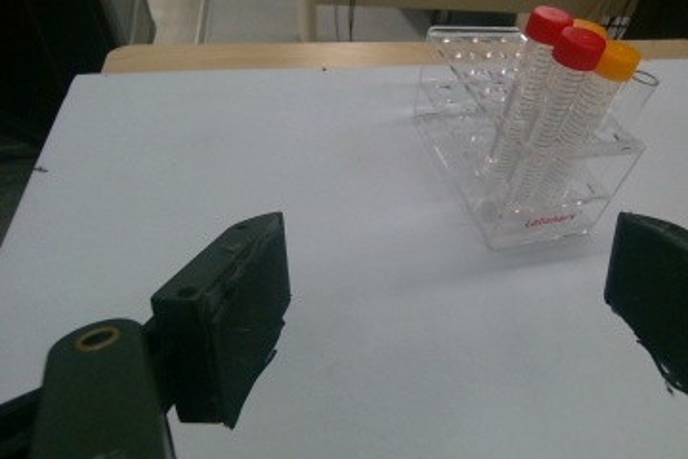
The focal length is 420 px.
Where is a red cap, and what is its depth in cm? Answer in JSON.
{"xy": [541, 29], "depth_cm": 19.6}
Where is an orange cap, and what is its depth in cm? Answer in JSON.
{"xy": [620, 60], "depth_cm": 19.0}
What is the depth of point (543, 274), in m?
0.25
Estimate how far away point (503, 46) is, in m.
0.31
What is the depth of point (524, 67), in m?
0.21
